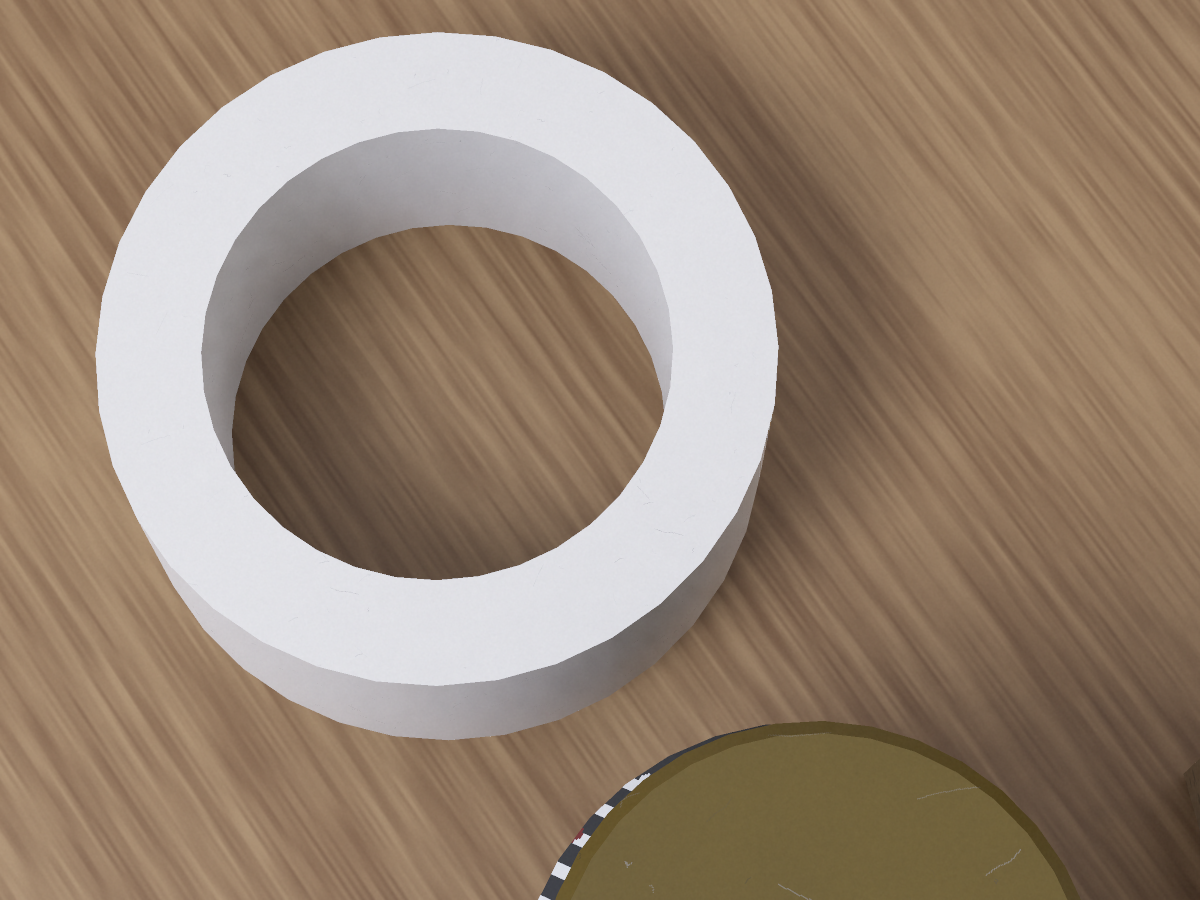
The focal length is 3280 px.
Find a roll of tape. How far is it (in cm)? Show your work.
Position in the image: (356, 184)
Edge pixels: (291, 67), (605, 696)
Size in pixels = sqrt((605 - 291)**2 + (696 - 67)**2) = 703 px
Actual size ~ 11.8 cm
Depth = focal length * actual size / size in pixels = 3280 * 11.8 / 703 = 55.1 cm
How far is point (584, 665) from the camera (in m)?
0.526
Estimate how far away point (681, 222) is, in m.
0.534
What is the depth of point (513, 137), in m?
0.538
